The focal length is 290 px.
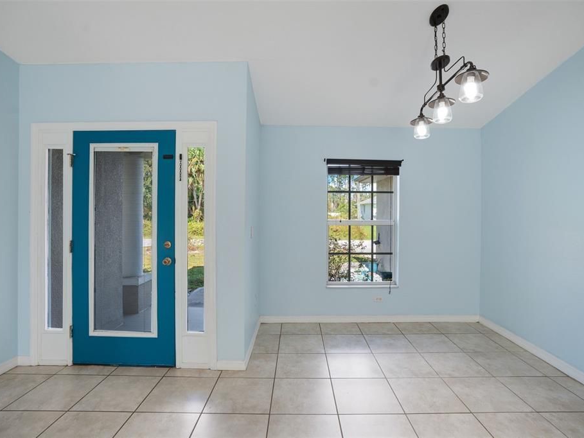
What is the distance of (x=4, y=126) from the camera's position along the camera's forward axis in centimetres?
257

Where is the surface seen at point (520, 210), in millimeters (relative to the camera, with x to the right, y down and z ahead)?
(2487, -87, 3099)

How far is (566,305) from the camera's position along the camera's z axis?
254cm

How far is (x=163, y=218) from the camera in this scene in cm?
264

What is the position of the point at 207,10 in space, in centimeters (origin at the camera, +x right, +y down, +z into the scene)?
(-63, -155, 219)

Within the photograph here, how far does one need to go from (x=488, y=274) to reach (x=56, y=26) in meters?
5.02

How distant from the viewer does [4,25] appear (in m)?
2.31

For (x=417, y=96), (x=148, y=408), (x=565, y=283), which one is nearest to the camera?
(x=148, y=408)

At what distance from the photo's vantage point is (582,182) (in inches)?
94.9

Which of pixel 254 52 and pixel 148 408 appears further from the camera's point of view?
pixel 254 52

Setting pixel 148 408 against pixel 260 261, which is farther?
pixel 260 261

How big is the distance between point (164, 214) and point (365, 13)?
7.62ft

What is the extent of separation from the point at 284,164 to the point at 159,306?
2.17 metres

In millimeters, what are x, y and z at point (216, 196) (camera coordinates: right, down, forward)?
(-660, -195, 2588)

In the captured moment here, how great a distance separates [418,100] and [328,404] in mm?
3093

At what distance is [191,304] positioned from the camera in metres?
2.64

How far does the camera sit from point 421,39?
7.88 ft

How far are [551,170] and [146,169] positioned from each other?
3805mm

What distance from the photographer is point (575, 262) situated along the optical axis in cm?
247

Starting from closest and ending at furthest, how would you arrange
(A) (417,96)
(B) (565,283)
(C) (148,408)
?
1. (C) (148,408)
2. (B) (565,283)
3. (A) (417,96)

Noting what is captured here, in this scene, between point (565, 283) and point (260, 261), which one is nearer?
point (565, 283)

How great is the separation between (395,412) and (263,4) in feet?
10.1

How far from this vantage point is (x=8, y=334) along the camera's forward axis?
2.61m
